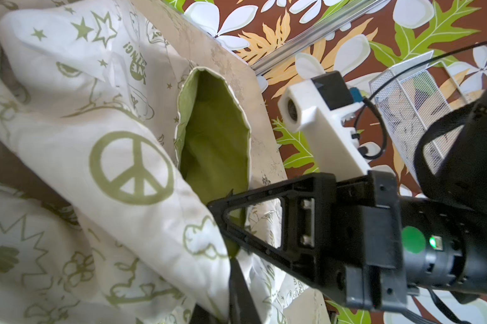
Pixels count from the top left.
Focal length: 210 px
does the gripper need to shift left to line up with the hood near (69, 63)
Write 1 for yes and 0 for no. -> 1
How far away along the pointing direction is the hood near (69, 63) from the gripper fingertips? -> around 7.2 cm
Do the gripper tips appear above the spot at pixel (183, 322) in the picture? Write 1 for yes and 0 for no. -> 1
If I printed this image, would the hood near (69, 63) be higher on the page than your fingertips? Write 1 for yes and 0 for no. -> 1
